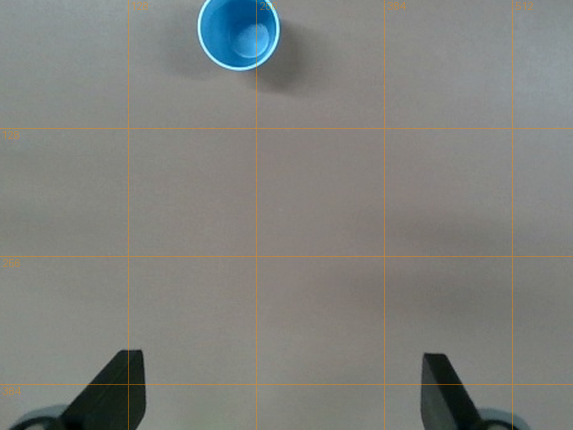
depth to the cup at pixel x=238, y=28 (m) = 0.549
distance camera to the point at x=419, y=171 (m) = 0.594
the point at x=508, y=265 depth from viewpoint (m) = 0.627
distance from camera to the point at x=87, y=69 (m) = 0.568
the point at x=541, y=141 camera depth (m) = 0.580
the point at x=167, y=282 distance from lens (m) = 0.642
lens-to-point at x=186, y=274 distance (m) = 0.638
